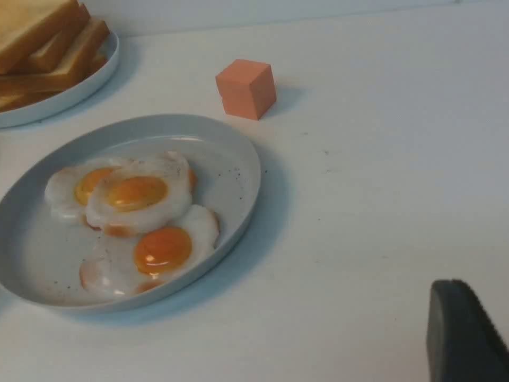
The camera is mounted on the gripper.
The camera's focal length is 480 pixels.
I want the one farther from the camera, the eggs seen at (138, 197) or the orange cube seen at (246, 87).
The orange cube lies farther out.
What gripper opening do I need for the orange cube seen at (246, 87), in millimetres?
Approximately 48 mm.
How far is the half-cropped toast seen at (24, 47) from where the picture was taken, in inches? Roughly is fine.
Somewhere near 17 in.
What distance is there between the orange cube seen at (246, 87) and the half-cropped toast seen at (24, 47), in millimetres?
Around 211 mm.
